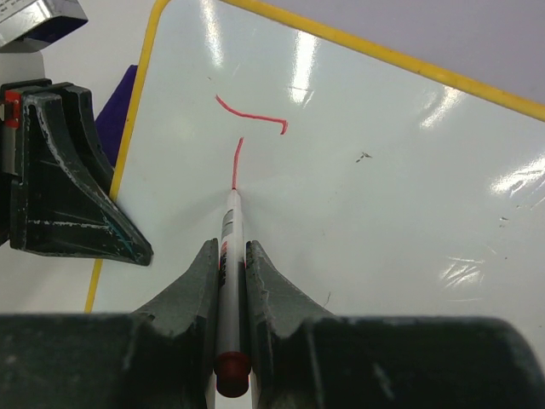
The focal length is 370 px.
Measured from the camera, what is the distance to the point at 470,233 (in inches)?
7.48

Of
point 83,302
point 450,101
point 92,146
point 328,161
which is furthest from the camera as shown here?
point 83,302

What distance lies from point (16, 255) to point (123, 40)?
0.340 m

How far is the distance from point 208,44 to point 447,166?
0.445 feet

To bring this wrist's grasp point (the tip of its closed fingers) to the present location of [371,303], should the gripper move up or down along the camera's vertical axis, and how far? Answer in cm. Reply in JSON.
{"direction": "down", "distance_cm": 3.9}

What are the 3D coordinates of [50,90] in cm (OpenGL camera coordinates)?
(-13.4, 6.9, -21.0)

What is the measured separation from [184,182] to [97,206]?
0.058 metres

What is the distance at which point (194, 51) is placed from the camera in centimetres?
19.6

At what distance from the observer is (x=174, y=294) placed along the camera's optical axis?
8.8cm

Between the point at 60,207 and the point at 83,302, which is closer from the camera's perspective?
the point at 60,207

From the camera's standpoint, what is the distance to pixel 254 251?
126mm

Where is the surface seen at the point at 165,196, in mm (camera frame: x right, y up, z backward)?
(-68, 5, -229)

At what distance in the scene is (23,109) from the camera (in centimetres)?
18.5

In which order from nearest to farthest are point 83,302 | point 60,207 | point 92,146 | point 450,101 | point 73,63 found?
point 450,101
point 60,207
point 92,146
point 83,302
point 73,63

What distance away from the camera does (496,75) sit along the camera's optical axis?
511mm

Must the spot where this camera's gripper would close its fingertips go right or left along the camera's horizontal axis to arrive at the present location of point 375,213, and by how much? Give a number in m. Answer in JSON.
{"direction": "right", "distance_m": 0.069}

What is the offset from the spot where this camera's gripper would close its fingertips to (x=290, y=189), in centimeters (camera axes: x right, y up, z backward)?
(2.6, 2.6, -5.9)

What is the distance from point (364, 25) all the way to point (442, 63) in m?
0.119

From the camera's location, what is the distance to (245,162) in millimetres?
209

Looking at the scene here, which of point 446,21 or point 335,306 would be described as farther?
point 446,21

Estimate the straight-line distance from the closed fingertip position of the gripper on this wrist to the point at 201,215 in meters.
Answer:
0.085

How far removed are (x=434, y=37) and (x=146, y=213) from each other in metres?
0.462

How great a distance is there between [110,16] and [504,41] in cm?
54.2

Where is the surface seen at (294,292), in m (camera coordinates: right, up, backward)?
(0.005, -0.022, -0.093)

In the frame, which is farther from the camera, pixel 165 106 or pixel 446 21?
pixel 446 21

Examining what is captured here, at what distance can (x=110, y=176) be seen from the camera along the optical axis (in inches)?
9.67

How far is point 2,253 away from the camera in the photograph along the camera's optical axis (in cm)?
33.8
